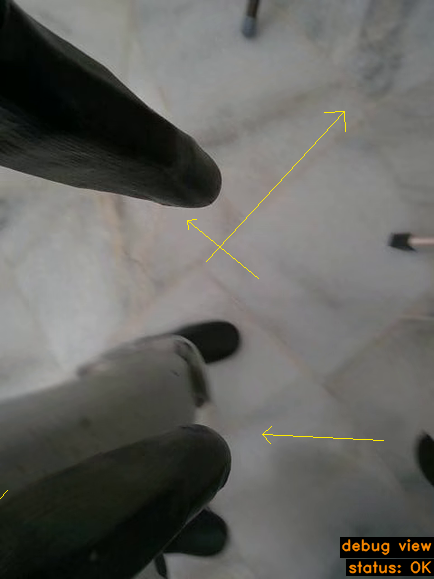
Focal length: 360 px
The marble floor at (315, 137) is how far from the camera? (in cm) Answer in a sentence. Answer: Looking through the camera, the marble floor at (315, 137) is about 60 cm away.
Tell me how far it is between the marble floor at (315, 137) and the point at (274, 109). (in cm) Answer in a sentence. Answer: The segment joining the marble floor at (315, 137) and the point at (274, 109) has a length of 8 cm.
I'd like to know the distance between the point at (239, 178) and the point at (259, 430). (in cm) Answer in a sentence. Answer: Measured in 3D, the distance from the point at (239, 178) to the point at (259, 430) is 42 cm.
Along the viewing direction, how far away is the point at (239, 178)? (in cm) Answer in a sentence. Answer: The point at (239, 178) sits 61 cm from the camera.
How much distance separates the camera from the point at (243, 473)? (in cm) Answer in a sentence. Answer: From where the picture was taken, the point at (243, 473) is about 58 cm away.
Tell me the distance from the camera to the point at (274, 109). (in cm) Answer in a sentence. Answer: The distance between the lens and the point at (274, 109) is 61 cm.
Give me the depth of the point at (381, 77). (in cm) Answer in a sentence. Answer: The picture puts the point at (381, 77) at a depth of 59 cm.
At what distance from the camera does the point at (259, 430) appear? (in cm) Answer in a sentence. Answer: The point at (259, 430) lies at roughly 58 cm from the camera.
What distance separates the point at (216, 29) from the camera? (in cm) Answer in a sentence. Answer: The point at (216, 29) is at a depth of 64 cm.
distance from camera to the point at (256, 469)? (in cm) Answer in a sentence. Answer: From where the picture was taken, the point at (256, 469) is about 58 cm away.
